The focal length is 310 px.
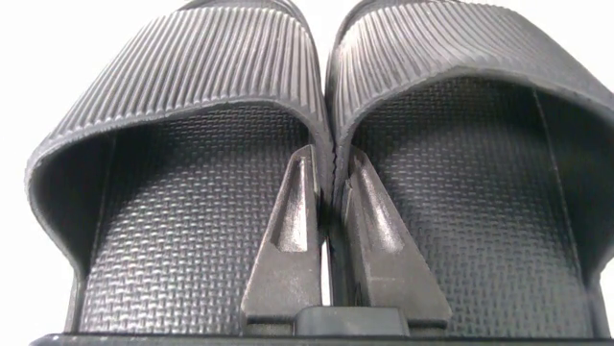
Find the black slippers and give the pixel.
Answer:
[192, 144]

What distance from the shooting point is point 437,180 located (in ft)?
0.422

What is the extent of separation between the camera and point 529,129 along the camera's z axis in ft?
0.439

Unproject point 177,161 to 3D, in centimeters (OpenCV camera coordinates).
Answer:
(-5.6, -0.4, 13.6)

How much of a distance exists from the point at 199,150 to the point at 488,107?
13.0 cm

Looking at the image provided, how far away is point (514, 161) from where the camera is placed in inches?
5.08

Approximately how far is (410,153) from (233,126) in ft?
0.254

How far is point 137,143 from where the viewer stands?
13.8 cm

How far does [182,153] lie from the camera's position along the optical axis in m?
0.138

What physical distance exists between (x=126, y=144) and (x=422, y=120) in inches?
5.16

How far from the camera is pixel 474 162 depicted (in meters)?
0.131

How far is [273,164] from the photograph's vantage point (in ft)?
0.433

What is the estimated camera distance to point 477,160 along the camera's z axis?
13.1 centimetres

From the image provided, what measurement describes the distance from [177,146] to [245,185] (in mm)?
38

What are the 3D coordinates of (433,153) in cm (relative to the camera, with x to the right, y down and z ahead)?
(5.4, -0.8, 13.4)
